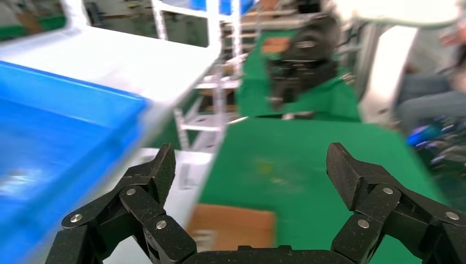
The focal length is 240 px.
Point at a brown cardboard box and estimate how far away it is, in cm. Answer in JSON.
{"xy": [225, 227], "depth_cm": 54.1}
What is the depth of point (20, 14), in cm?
331.7
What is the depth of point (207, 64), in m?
0.633
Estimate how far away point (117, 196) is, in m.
0.106
